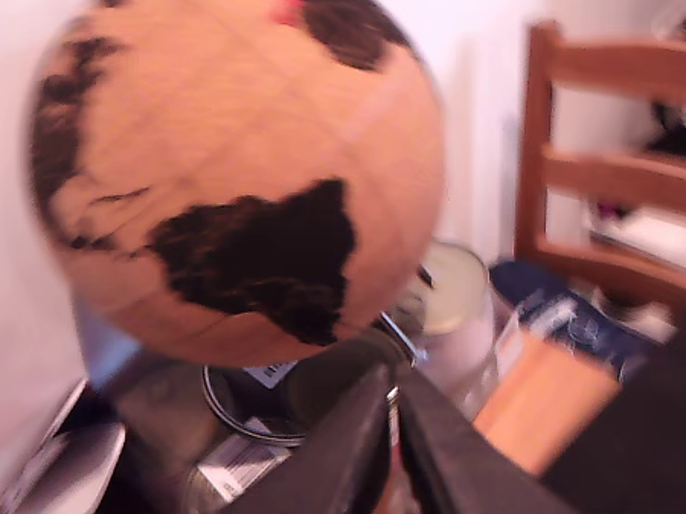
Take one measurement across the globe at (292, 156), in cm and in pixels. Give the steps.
Real size ≈ 20.7 cm
Edges: (28, 156), (442, 156)
Size in pixels = 442 - 28 = 414 px
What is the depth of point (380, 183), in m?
0.327
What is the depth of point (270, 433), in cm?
47.4
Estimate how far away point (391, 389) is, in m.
0.120
